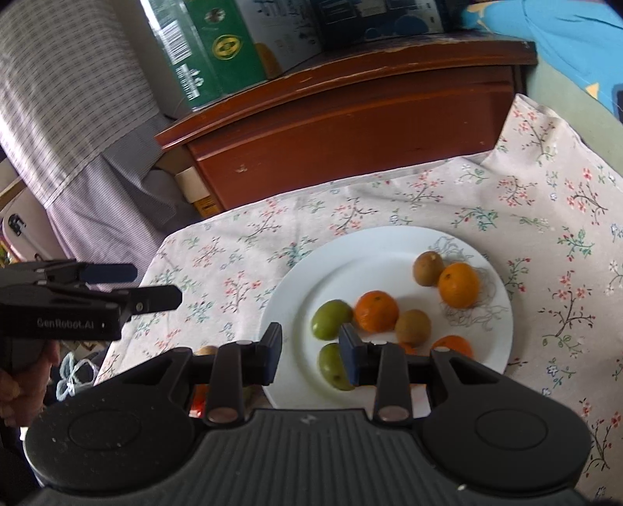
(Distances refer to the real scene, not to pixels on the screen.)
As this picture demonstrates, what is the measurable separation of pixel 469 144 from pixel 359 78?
0.160m

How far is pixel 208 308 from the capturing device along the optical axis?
1.012 ft

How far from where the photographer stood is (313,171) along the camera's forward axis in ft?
1.187

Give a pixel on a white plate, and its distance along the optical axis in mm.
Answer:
[296,279], 272 mm

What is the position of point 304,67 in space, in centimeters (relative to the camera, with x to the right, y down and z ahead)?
(-0.4, -21.9, 27.4)

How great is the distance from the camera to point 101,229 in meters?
0.508

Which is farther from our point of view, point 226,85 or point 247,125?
point 247,125

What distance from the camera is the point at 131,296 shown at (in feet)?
0.529

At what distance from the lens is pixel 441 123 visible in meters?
0.287

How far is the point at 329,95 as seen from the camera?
0.926 feet

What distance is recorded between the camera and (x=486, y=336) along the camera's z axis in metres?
0.170

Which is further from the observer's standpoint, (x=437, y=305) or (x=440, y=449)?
(x=437, y=305)

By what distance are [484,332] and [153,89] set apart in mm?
882

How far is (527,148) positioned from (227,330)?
1.253 ft

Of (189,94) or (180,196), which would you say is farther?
(180,196)

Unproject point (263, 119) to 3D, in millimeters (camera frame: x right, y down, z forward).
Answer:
(-52, -168, 312)

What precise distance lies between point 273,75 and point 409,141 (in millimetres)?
176

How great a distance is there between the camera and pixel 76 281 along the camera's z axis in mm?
186
